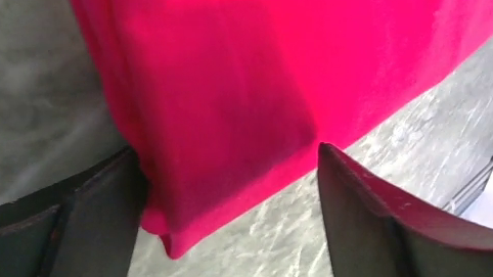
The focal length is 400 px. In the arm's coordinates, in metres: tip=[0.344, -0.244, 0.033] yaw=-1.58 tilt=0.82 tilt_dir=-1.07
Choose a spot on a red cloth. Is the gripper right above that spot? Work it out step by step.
Red cloth: pixel (267, 1)
Where the gripper would land: (231, 149)
Offset right in the picture ~ 0.021 m
Offset up in the picture ~ 0.051 m
Picture right, in the arm's axes = (cos(yaw), sin(yaw)) = (cos(-1.58), sin(-1.58)) = (-0.009, -1.000)
Picture up, in the arm's axes = (-sin(yaw), cos(yaw)) = (1.000, -0.009)
Move = offset right * picture right + offset up * picture up = 0.021 * (-0.009, -1.000) + 0.051 * (1.000, -0.009) = (0.051, -0.021) m
New position = tip + move = (0.344, -0.244) + (0.051, -0.021) = (0.395, -0.265) m
Distance to move = sqrt(0.051**2 + (-0.021)**2) = 0.055 m
Lined up (within 0.02 m)? 0.055 >= 0.02, so no
